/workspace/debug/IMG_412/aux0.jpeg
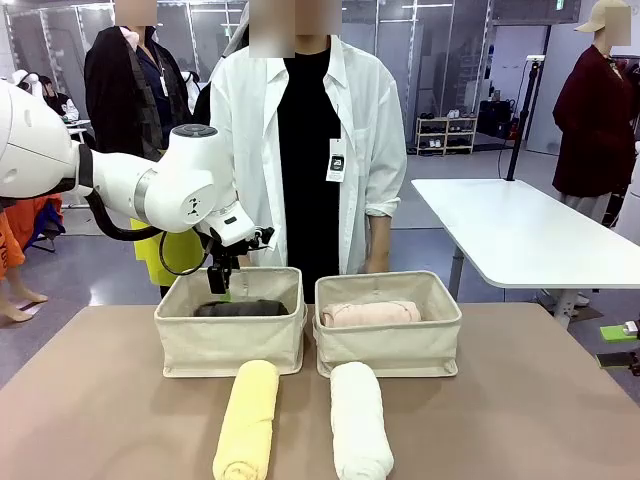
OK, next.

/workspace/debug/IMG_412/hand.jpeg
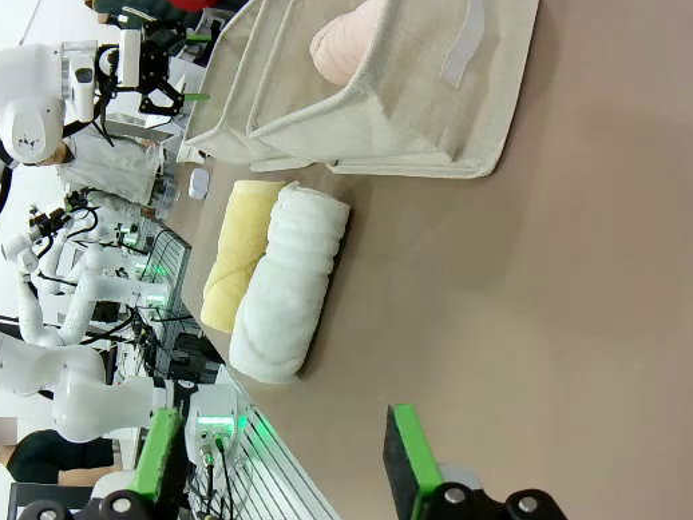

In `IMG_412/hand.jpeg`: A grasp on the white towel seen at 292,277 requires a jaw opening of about 3 inches.
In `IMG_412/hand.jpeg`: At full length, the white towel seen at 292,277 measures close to 8 inches.
